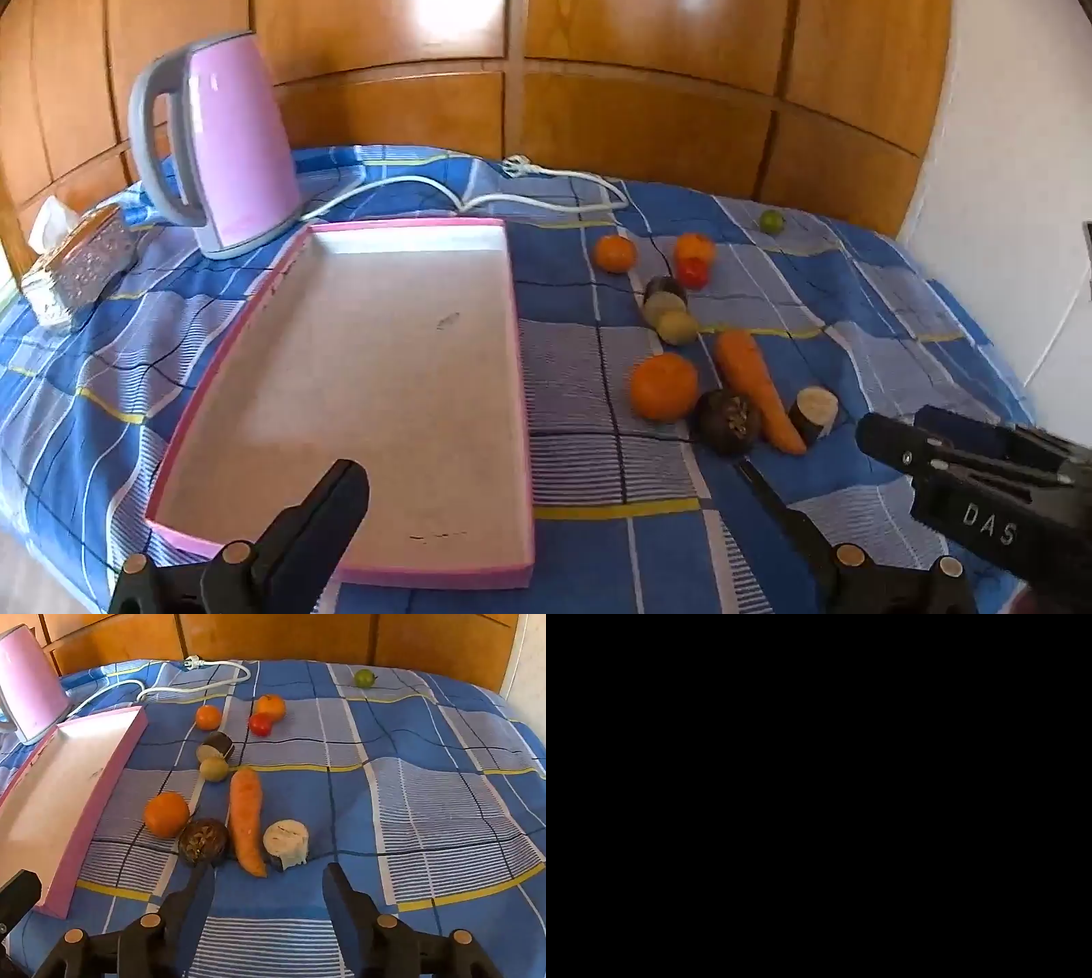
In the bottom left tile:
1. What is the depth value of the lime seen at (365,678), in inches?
15.2 in
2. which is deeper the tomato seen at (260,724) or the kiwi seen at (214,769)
the tomato
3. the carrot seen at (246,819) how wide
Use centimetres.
2.6 cm
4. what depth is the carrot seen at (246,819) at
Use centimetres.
21.1 cm
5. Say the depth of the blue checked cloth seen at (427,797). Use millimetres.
238 mm
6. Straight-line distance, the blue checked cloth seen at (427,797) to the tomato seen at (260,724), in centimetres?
20.5 cm
